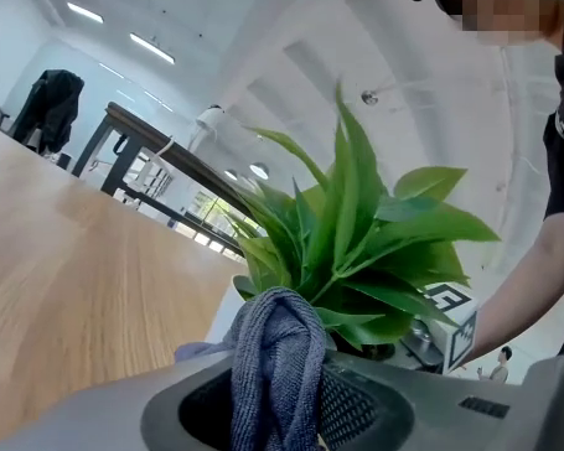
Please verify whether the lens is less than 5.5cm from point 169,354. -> no
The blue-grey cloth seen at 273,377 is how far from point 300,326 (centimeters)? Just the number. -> 2.9
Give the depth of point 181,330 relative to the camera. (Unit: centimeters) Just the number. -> 17.3
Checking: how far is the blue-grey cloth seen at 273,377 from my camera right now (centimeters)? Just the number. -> 7.3
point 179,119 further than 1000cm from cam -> no
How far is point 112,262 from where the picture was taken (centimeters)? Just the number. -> 19.6
